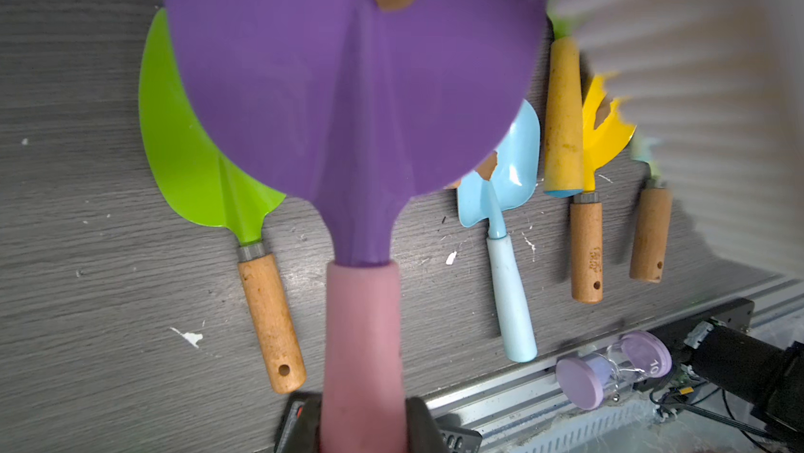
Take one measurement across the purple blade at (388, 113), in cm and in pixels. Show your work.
Real size ≈ 6.8 cm
Endpoints: (195, 113), (515, 113)
Size in the image = 515 − 195 = 320 px
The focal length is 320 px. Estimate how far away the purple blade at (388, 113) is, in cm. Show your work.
Distance from the camera = focal length × real size ÷ size in the image = 320 × 6.8 ÷ 320 = 6.8 cm
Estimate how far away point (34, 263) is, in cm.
16.6
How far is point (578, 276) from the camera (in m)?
0.273
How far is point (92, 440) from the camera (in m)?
0.197
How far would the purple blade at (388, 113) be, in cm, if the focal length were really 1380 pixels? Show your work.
Distance from the camera = focal length × real size ÷ size in the image = 1380 × 6.8 ÷ 320 = 29.3 cm
